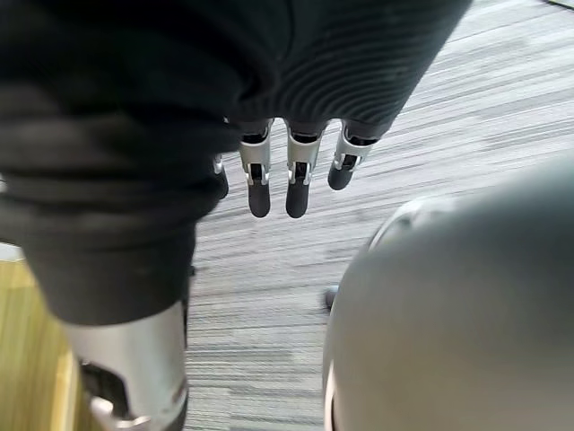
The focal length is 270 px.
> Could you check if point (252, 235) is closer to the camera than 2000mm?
Yep
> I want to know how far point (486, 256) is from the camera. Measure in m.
0.125m
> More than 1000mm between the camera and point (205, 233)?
Nope
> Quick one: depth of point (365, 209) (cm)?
59.9cm
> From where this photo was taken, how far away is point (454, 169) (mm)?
552mm
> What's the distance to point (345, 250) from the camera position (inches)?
23.3in
